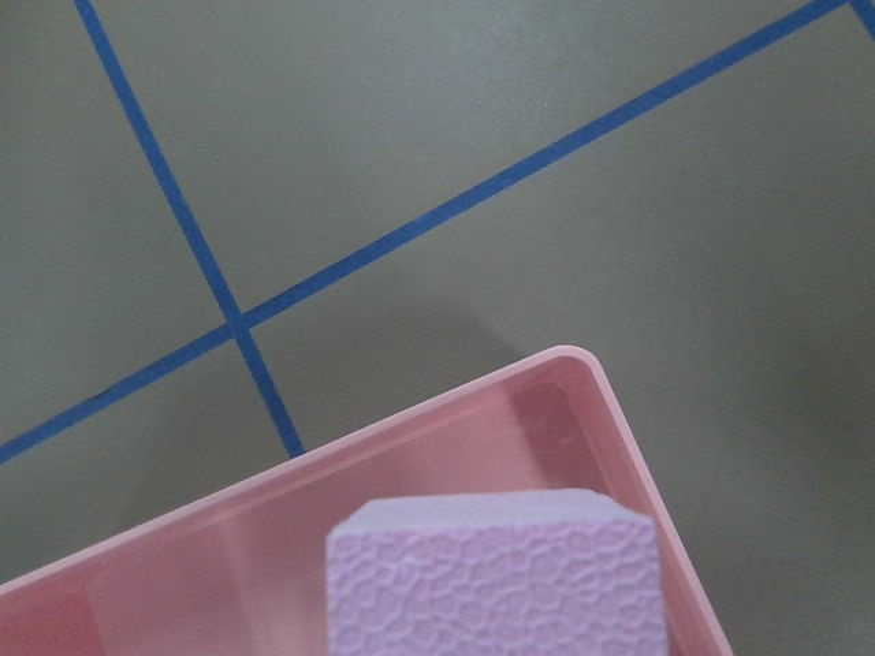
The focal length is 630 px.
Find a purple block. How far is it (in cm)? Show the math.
Location: (544, 573)
Endpoints: (327, 572), (659, 572)
Size in the image = 659 − 327 = 332 px
Real size ≈ 5.2 cm
Depth = focal length × real size ÷ size in the image = 630 × 5.2 ÷ 332 = 9.9 cm
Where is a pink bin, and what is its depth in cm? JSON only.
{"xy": [220, 577], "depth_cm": 36.0}
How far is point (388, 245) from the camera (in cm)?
37.0
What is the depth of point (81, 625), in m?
0.362
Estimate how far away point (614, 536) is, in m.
0.100
